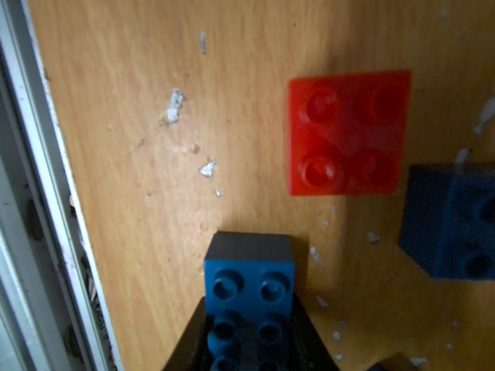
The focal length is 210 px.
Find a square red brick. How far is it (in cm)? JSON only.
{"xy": [348, 133], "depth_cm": 6.0}
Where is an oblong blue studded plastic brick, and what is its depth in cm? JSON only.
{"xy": [249, 280], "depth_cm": 7.5}
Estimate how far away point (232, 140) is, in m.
0.08
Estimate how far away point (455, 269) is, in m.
0.07
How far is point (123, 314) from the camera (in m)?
0.11
